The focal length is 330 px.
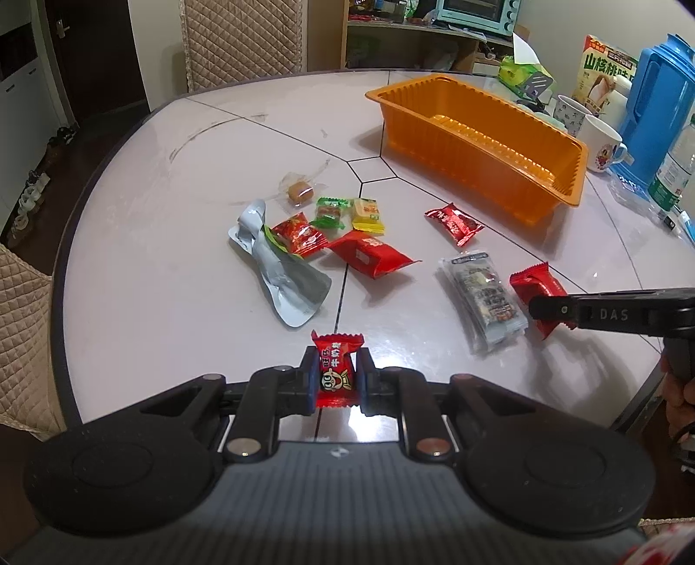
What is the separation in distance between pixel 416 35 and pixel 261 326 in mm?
1617

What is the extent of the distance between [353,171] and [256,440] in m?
0.337

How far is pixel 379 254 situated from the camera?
0.243m

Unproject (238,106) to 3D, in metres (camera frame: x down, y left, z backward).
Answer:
(-0.280, 0.168, -0.468)

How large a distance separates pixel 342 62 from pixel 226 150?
32.13 inches

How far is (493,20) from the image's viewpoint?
976 millimetres

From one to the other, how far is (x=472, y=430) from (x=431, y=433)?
0.013 metres

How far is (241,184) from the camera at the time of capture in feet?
1.110

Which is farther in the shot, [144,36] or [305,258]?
[144,36]

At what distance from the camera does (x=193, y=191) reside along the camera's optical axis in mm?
330

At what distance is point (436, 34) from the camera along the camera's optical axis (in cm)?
112.7

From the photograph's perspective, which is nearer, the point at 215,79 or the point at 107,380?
the point at 107,380

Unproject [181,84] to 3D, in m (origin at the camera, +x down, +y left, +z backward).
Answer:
(-0.833, 0.690, -1.118)

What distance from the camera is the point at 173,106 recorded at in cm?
48.0

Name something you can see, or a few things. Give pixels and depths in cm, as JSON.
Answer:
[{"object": "table", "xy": [130, 270], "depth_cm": 26.3}]

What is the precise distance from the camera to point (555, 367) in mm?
224

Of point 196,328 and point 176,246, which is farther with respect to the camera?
point 176,246

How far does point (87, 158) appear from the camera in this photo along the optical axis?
1697mm
